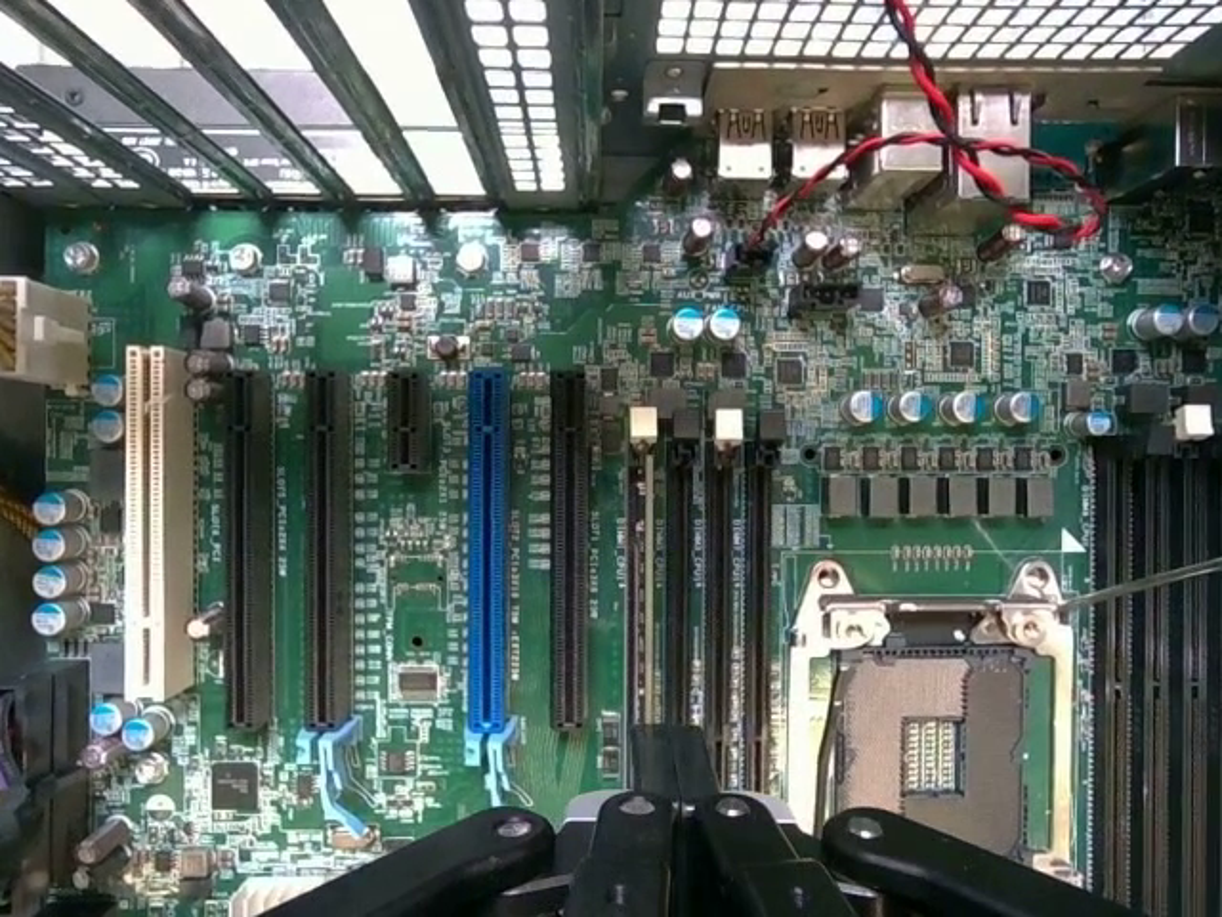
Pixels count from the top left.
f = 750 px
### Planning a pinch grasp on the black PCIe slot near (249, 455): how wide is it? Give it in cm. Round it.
1 cm

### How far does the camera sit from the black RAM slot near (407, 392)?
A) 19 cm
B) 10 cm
A

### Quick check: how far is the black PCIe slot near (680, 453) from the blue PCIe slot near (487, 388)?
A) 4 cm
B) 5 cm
B

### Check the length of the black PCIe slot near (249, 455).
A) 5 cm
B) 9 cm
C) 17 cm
B

